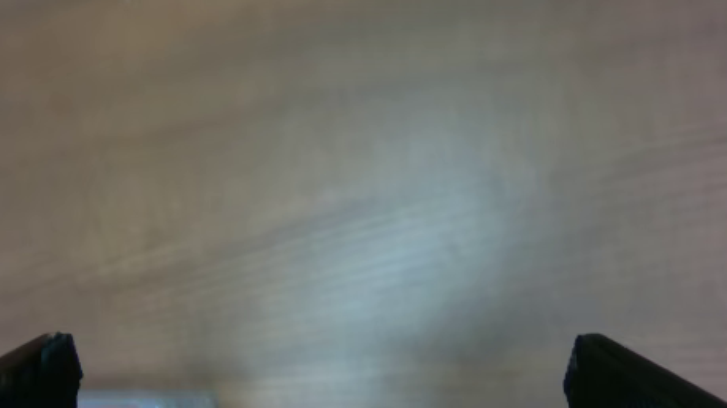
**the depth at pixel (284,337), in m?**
0.384 m

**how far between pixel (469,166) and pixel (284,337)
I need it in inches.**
7.4 in

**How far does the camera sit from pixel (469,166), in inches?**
15.5 in

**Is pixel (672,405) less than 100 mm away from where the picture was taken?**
yes

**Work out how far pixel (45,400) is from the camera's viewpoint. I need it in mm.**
82 mm

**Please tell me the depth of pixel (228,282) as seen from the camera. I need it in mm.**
398 mm

